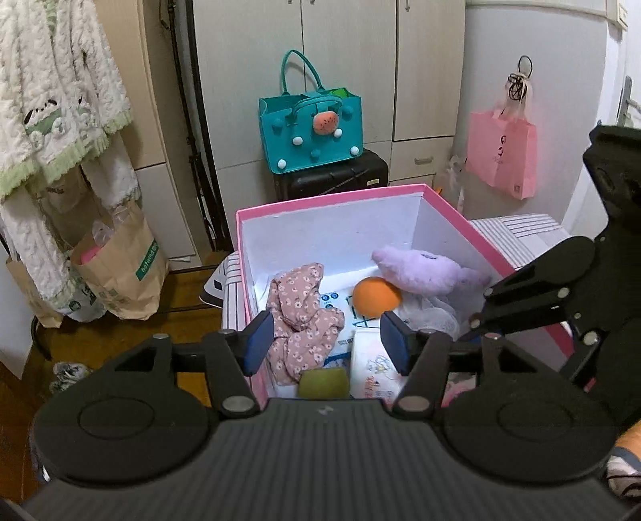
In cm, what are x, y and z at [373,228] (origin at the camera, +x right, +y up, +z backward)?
(5.3, 2.1, -31.4)

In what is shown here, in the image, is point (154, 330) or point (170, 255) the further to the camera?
point (170, 255)

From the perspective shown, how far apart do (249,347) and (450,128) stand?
132.6cm

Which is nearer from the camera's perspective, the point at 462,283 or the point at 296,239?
the point at 462,283

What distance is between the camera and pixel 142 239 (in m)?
0.877

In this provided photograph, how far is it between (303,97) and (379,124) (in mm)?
350

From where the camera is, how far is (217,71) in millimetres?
731

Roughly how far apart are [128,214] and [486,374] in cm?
103.5

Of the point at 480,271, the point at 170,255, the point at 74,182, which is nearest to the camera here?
the point at 480,271

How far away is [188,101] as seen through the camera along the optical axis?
3.021 ft

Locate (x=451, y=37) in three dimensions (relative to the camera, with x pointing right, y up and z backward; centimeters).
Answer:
(50.2, 82.4, -87.8)

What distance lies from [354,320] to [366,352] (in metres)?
0.048

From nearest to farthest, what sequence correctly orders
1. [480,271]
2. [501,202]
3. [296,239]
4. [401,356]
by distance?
[401,356] → [480,271] → [296,239] → [501,202]

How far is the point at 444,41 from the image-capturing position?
884mm

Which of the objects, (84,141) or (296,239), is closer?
(296,239)

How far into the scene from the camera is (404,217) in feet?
1.039

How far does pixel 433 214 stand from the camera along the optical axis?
11.54 inches

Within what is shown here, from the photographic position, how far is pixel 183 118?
1.025 meters

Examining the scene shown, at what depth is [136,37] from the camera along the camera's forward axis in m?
0.628

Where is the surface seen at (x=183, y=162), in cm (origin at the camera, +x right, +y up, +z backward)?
(-55.6, 34.0, -106.5)

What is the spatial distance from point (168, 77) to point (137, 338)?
0.992 m

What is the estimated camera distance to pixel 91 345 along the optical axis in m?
0.905

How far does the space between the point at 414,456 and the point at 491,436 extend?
1.6 cm
